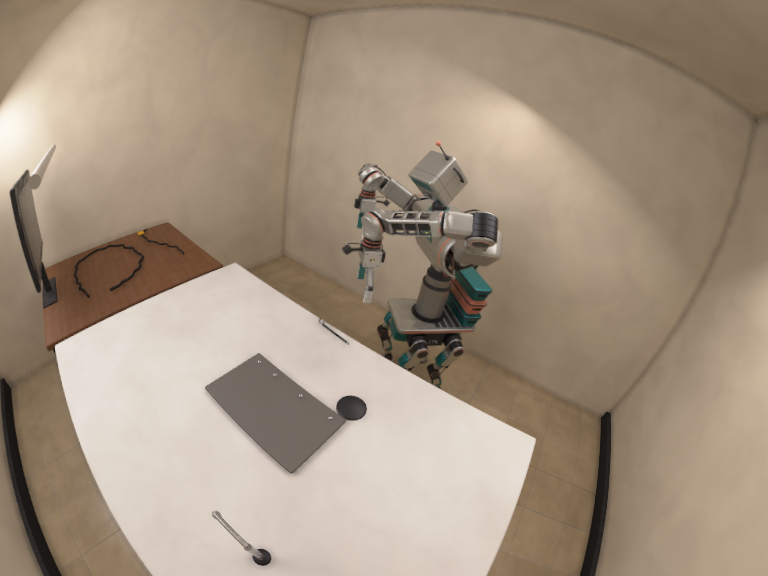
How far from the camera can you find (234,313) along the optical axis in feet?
3.744

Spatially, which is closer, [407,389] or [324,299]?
[407,389]

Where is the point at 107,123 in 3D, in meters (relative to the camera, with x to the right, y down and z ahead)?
(-1.727, -1.028, 1.117)

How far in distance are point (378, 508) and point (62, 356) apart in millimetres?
1263

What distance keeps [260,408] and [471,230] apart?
807 millimetres

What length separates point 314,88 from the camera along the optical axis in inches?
86.81

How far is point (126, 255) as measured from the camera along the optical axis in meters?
1.365

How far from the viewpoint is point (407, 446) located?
0.798 m

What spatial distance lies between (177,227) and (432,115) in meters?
2.074

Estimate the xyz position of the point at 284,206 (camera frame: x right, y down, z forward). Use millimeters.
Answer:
(-1009, -826, 2880)

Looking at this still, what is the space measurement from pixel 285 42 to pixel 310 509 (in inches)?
118.50

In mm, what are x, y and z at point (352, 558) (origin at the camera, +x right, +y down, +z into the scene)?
(-72, 619, 495)

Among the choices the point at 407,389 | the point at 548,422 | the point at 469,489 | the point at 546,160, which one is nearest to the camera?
the point at 469,489

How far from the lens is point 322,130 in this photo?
2333 millimetres

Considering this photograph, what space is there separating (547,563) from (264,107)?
12.129ft

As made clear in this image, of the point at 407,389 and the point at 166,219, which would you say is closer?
the point at 407,389

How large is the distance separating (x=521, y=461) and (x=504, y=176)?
161.2 centimetres

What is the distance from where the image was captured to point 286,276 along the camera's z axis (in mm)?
2831

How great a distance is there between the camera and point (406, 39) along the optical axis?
1.652 m

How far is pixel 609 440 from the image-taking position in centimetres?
156.8

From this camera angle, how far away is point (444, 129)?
1.816m

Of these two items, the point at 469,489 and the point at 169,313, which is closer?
the point at 469,489

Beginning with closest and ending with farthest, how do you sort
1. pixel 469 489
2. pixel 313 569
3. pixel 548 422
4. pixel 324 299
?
1. pixel 313 569
2. pixel 469 489
3. pixel 548 422
4. pixel 324 299
